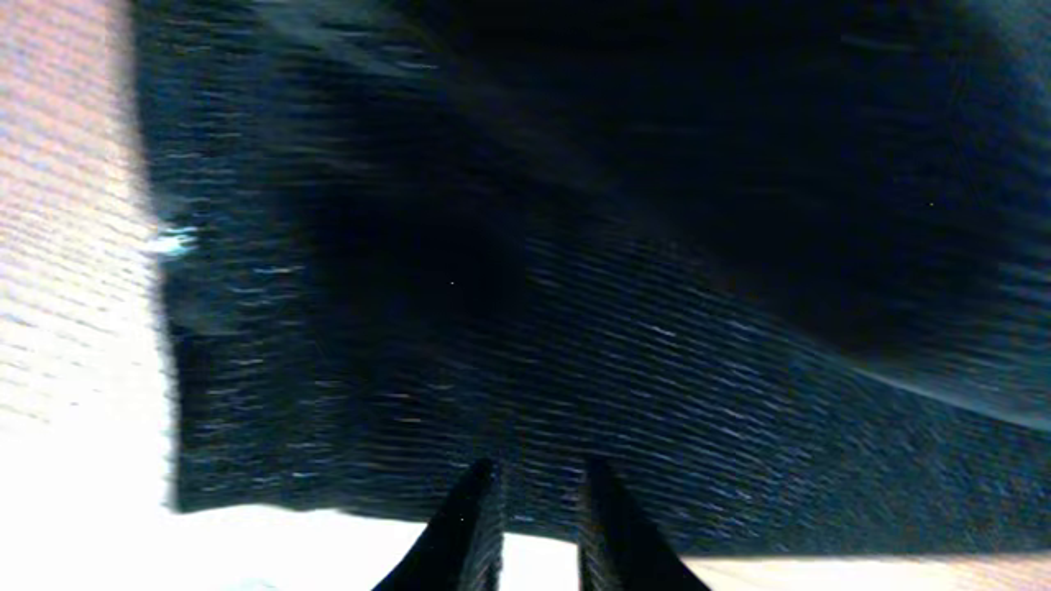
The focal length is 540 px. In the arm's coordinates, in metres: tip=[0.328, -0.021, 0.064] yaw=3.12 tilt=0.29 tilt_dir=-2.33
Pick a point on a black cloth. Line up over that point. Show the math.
Black cloth: at (603, 229)
Going straight down, the gripper lands at: (482, 357)
Error right in the picture ~ 0.035 m
Error up in the picture ~ 0.038 m
Picture right, in the arm's axes = (cos(yaw), sin(yaw)) = (cos(3.12), sin(3.12)) = (-1.000, 0.022)
Picture up, in the arm's axes = (-sin(yaw), cos(yaw)) = (-0.022, -1.000)
Move = error right * picture right + error up * picture up = 0.035 * (-1.000, 0.022) + 0.038 * (-0.022, -1.000) = (-0.036, -0.037) m
New position = tip + move = (0.328, -0.021) + (-0.036, -0.037) = (0.292, -0.058) m
Distance to move = sqrt((-0.036)**2 + (-0.037)**2) = 0.052 m
Lined up to begin with (within 0.02 m)? 0.052 >= 0.02, so no
